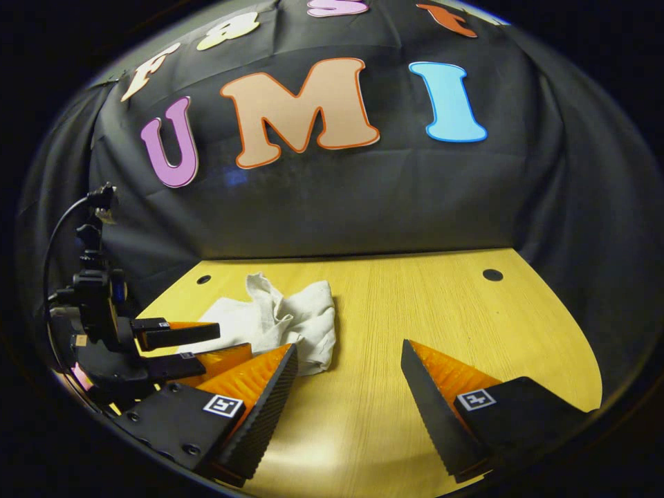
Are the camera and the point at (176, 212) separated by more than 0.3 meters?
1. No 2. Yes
2.
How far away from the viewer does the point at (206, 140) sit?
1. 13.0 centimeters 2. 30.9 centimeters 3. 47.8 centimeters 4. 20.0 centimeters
3.
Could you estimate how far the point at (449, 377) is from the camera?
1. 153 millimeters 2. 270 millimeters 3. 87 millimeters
3.
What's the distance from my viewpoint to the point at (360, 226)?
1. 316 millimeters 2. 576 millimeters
2.
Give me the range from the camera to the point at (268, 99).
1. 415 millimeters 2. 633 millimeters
1.
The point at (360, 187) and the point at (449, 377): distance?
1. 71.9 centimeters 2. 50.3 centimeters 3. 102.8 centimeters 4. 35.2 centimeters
2.
